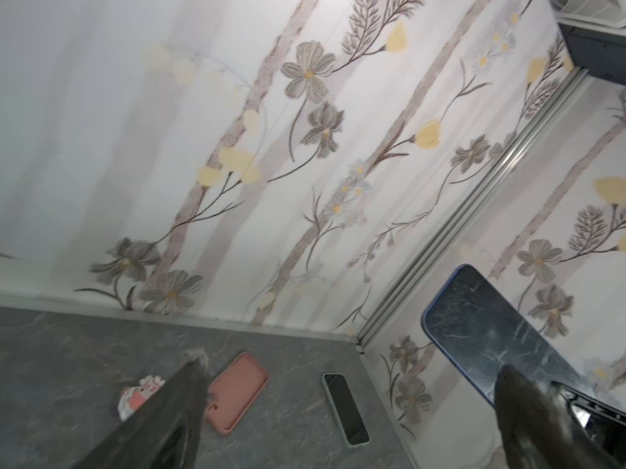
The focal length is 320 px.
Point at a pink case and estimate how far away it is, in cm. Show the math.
Pixel: (237, 386)
Opposite edges: (210, 422), (255, 361)
Apparent size = sqrt((255 - 210)^2 + (422 - 361)^2) = 76 px
True size: about 13.8 cm
Distance from the camera = focal length * true size / apparent size = 320 * 13.8 / 76 = 58.1 cm
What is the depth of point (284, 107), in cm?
56.1
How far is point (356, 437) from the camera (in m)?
0.67
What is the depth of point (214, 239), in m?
0.62
